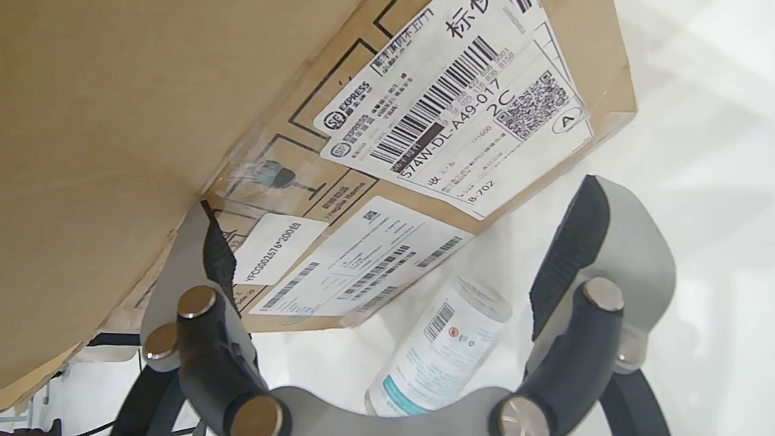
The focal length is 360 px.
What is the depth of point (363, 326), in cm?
25.9
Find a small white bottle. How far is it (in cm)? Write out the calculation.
Location: (445, 349)
Opposite edges: (408, 335), (470, 378)
Size in the image = √((470 - 408)² + (378 - 335)²) = 75 px
Real size ≈ 4.1 cm
Depth = focal length · real size / size in the image = 360 · 4.1 / 75 = 19.7 cm
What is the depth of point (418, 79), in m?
0.11
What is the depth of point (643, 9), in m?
0.20
